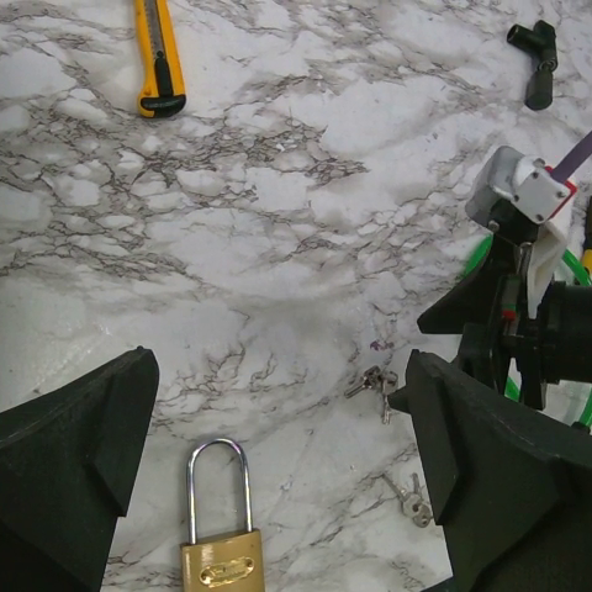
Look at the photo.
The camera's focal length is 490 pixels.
Prompt: Test item: indicate whether the padlock is located left or right of the gripper.
Response: Should be left.

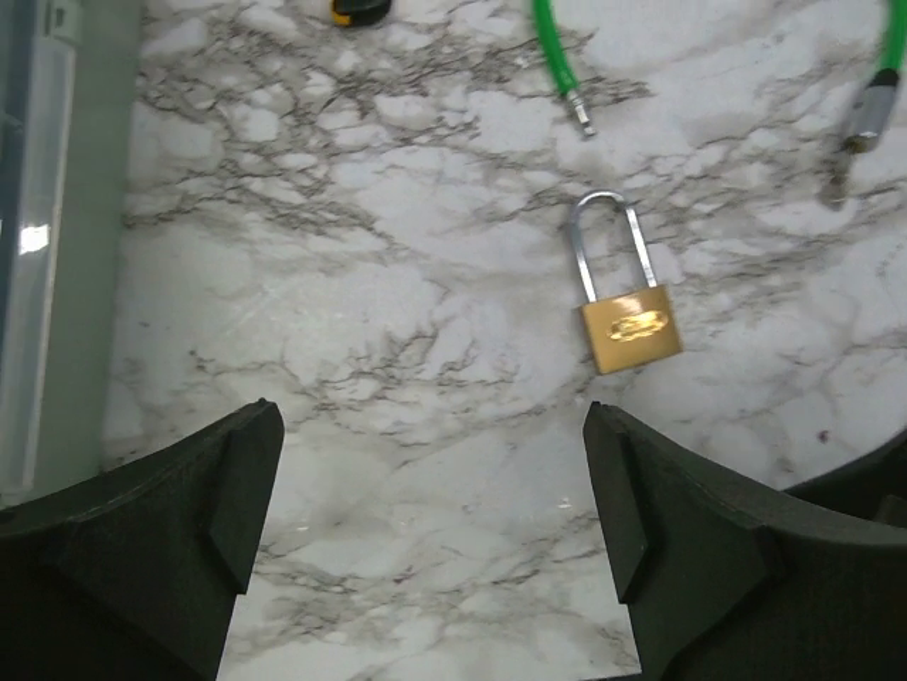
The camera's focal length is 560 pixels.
Prompt: Test item: indicate whether the small oval badge is located left or right of the gripper.
Response: Should be right.

